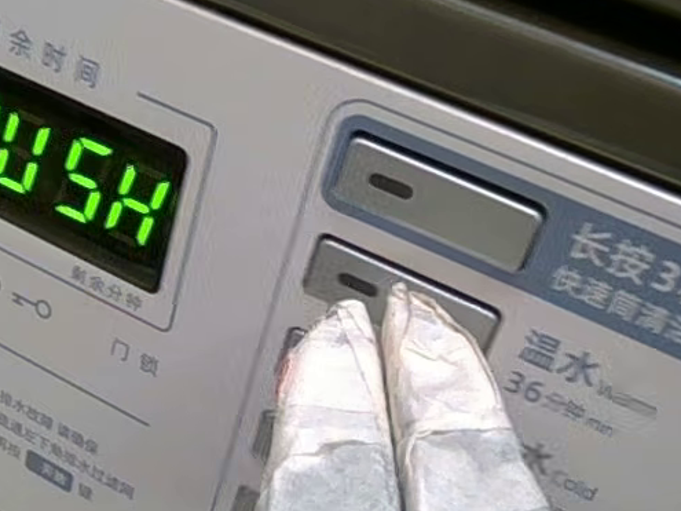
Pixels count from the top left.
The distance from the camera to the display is 6 inches.
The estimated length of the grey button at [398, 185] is 1 inch.
